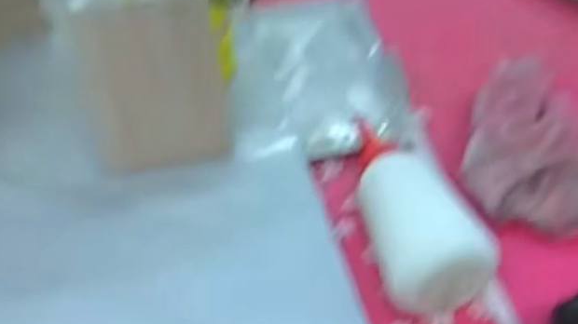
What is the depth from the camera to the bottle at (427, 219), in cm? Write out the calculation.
Edges: (365, 124), (424, 317)
True size parallel to the image plane: about 13.1 cm
Apparent size = sqrt((424 - 365)^2 + (317 - 124)^2) = 202 px
Focal length: about 740 px
Depth = focal length * true size / apparent size = 740 * 13.1 / 202 = 48.0 cm
